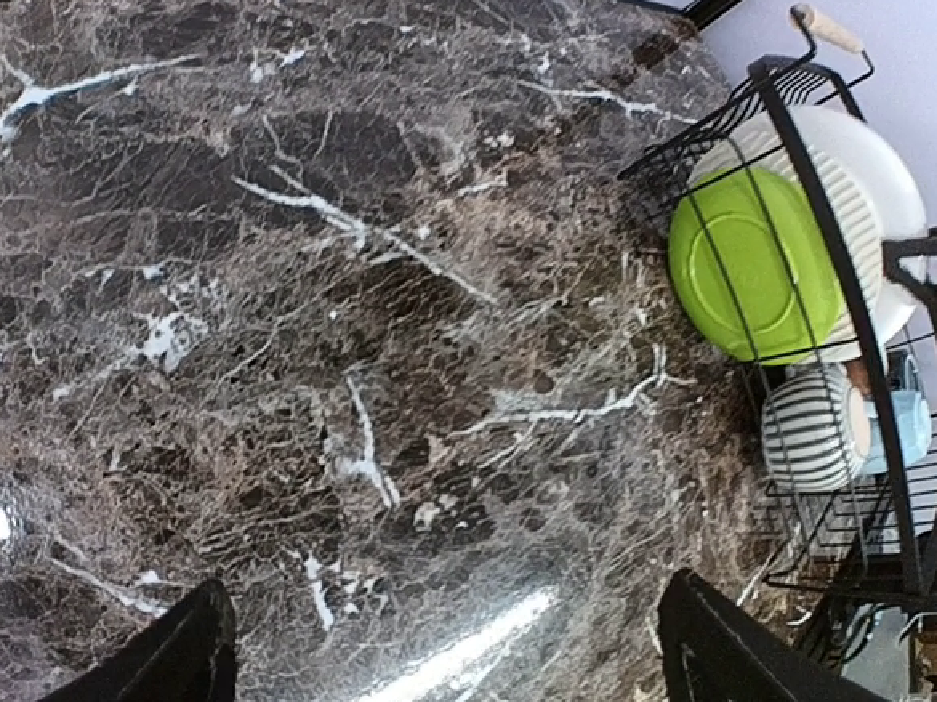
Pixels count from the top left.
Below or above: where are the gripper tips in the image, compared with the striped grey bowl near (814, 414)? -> below
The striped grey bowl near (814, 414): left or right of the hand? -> right
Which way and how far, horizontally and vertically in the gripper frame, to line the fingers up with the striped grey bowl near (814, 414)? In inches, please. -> right: 10.8 in, down: 4.5 in
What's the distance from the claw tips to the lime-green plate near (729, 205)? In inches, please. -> 13.6 in
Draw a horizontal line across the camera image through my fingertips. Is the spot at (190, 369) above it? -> yes
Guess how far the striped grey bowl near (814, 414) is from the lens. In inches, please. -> 13.3 in
